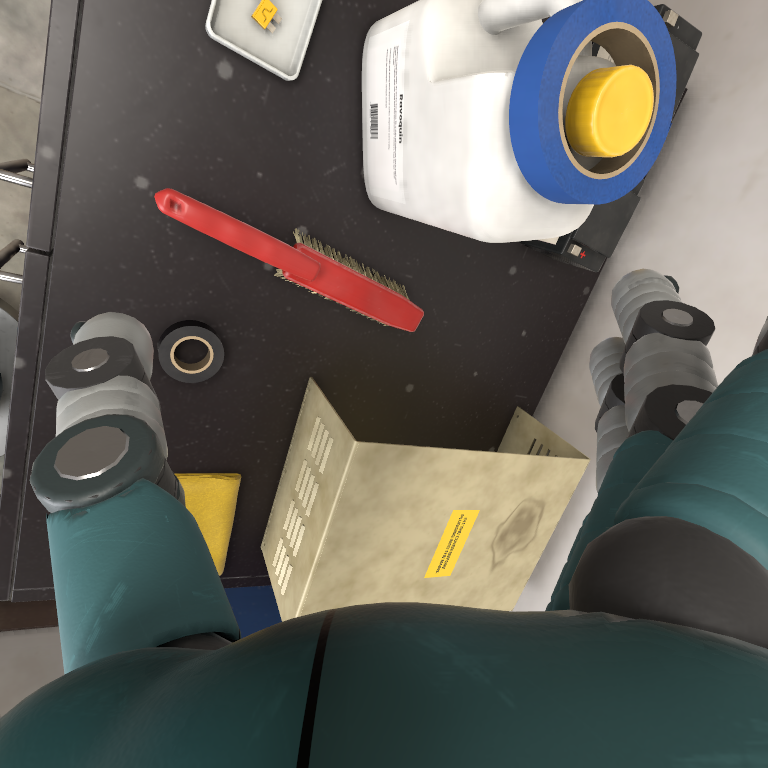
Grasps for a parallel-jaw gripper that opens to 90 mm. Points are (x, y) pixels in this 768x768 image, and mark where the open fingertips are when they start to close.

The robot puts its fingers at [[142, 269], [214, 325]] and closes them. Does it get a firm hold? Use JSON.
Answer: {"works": false, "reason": "finger_hits_object"}

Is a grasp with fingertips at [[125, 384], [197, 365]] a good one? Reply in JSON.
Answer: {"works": false, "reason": "finger_hits_object"}

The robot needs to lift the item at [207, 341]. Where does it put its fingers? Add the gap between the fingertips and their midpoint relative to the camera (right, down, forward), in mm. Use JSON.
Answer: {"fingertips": [[148, 356], [231, 343]], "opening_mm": 81, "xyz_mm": [-200, -36, 503]}

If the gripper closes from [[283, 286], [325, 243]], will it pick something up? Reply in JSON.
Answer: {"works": true}

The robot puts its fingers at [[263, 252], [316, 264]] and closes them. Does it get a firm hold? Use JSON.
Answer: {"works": false, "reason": "too_narrow"}

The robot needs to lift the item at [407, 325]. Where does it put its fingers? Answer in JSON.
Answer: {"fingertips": [[291, 290], [316, 237]]}

